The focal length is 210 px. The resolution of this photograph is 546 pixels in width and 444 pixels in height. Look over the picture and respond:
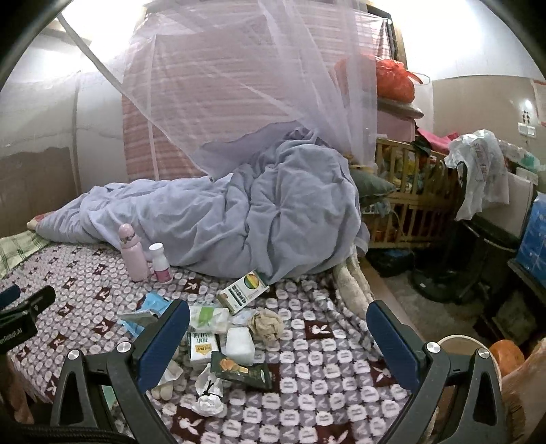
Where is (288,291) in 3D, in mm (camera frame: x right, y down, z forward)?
(32, 111, 464)

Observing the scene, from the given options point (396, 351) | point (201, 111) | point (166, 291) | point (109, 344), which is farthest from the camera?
point (166, 291)

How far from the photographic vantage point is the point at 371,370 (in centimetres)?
25.9

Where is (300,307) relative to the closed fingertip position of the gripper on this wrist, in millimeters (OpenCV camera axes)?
(54, 99, 298)

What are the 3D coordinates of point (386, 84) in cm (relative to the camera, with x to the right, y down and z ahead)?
(65.7, -92.6, 84.0)

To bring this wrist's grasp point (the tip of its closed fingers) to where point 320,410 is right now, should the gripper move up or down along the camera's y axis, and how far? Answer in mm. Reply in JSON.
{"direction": "down", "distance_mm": 196}

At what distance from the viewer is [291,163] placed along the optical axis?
48.5cm

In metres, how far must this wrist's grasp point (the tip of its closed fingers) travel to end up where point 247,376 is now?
0.196

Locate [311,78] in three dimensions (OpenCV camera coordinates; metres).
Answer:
(0.093, -0.412, 0.405)

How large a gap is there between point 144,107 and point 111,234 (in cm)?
51.9

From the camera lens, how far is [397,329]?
7.8 cm

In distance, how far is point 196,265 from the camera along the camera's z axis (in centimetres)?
54.1

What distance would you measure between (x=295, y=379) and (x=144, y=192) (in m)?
0.837

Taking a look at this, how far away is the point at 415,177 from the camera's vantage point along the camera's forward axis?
0.961 metres

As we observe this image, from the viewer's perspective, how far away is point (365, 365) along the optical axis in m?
0.270

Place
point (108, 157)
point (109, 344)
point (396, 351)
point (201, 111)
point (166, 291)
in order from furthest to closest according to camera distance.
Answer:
1. point (108, 157)
2. point (166, 291)
3. point (201, 111)
4. point (109, 344)
5. point (396, 351)

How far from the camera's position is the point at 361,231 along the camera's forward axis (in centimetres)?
56.2

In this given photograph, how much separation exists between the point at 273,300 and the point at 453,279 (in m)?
1.400

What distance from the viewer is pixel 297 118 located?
0.484m

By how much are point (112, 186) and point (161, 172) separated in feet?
1.600

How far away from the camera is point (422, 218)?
3.549ft

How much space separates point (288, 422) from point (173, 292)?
1.378 ft

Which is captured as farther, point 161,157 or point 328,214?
point 161,157

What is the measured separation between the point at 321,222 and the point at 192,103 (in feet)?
1.396

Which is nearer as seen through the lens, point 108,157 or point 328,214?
point 328,214

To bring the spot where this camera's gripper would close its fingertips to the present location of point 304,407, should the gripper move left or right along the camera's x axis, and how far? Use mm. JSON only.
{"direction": "right", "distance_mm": 41}
